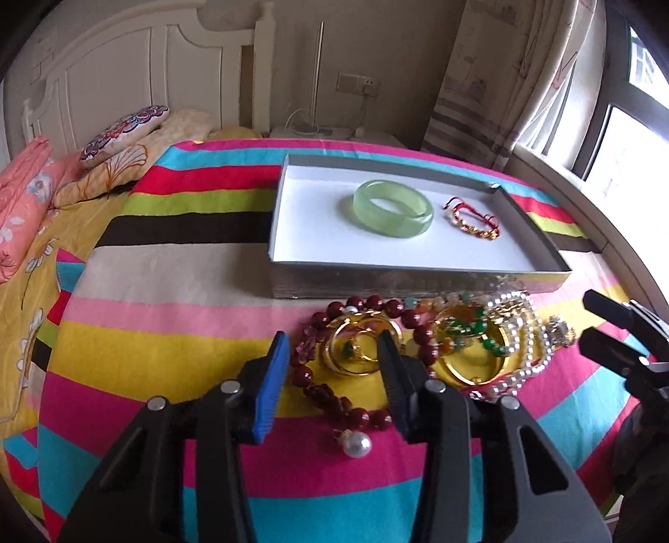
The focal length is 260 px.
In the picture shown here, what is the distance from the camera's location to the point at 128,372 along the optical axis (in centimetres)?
11.1

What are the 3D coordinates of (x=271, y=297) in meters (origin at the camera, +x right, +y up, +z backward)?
(-0.040, -0.014, -0.165)

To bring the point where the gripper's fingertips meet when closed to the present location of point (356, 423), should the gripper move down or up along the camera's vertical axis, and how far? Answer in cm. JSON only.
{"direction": "down", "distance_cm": 3.7}

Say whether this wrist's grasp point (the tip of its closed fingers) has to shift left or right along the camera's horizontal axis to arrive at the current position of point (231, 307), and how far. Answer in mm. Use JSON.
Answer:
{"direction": "left", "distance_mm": 65}

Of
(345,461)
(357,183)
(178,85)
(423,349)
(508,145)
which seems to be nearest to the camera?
(345,461)

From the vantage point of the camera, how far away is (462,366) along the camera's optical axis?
14.3 centimetres

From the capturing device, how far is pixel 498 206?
29.6 cm

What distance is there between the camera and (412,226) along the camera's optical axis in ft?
0.704

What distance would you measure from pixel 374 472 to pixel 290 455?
0.042 meters

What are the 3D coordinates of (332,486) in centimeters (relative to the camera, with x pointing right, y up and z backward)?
(0.0, -10.1, -9.2)

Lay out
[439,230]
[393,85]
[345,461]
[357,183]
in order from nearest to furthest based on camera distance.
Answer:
[345,461] < [439,230] < [357,183] < [393,85]

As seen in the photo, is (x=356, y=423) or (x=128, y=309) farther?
(x=128, y=309)

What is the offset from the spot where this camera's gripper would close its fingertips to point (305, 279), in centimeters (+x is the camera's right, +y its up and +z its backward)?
(-1.6, 3.2, -2.2)

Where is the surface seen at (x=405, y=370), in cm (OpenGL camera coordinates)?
(2.6, -3.5, -8.7)

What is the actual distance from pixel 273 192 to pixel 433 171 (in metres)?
0.195

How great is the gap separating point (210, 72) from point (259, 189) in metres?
0.893

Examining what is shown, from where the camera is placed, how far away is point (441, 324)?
0.155 m

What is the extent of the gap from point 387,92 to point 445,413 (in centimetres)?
116.0

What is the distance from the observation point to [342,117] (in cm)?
93.6

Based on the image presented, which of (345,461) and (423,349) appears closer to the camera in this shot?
(345,461)

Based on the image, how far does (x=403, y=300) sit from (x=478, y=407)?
104 mm

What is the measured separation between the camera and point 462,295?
168 millimetres

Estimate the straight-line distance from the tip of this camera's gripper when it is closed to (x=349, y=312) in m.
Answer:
0.020

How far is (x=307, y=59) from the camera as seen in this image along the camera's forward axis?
73.5 centimetres

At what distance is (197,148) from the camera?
330 millimetres

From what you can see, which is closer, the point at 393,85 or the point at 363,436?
the point at 363,436

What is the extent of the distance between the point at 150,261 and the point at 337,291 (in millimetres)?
153
